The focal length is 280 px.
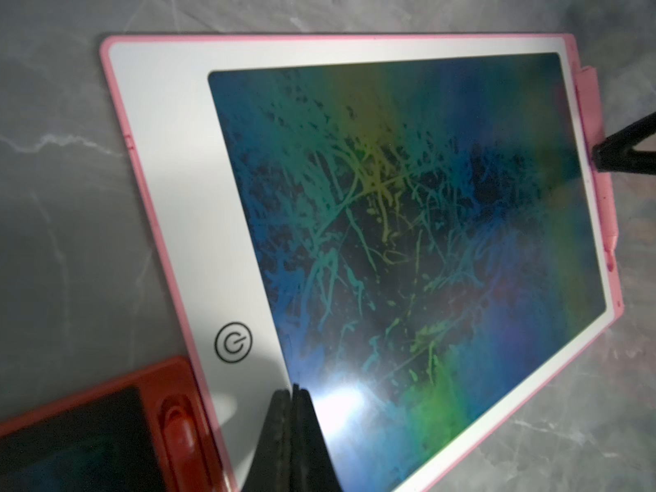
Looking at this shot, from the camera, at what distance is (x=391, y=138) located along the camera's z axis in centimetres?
12.5

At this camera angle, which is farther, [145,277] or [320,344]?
[320,344]

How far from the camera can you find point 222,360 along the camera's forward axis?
85mm

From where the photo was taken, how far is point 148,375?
7.7 cm

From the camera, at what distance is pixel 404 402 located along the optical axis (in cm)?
12.1

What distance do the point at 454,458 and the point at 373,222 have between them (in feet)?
0.36

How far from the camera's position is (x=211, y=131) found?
0.285ft

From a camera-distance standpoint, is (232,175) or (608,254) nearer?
(232,175)

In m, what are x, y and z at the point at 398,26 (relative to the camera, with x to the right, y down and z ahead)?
(0.032, -0.096, 0.132)

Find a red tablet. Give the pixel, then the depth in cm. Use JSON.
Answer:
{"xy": [176, 375], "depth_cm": 8.0}

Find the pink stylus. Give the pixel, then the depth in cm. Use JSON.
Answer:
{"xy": [604, 203], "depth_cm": 21.5}

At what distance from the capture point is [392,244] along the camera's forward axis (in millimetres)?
122

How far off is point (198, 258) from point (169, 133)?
37 mm

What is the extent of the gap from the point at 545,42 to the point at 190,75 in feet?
0.72

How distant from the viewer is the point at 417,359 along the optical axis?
0.410ft

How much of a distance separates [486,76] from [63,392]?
220 millimetres

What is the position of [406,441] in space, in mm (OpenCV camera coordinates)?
(33, 78, 121)

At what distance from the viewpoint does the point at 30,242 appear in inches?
2.60

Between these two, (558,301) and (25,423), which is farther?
(558,301)
